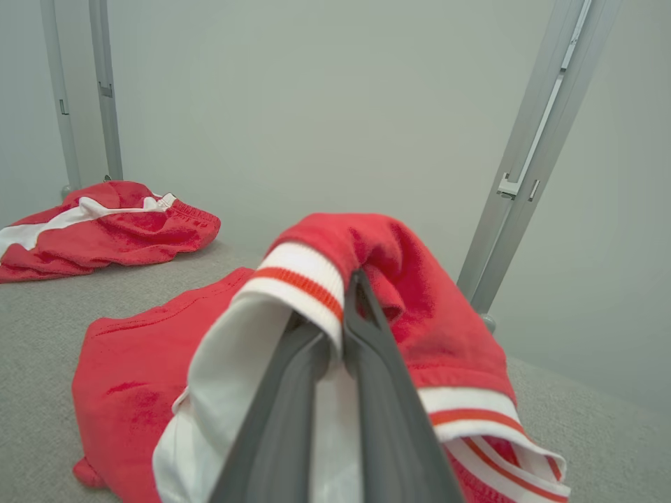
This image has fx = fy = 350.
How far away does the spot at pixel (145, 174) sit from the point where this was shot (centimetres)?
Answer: 84.5 centimetres
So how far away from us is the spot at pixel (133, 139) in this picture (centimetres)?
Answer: 81.9 centimetres
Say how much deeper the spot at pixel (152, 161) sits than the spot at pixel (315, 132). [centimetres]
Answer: 21.0 centimetres
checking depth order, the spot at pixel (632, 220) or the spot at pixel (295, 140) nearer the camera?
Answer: The spot at pixel (632, 220)
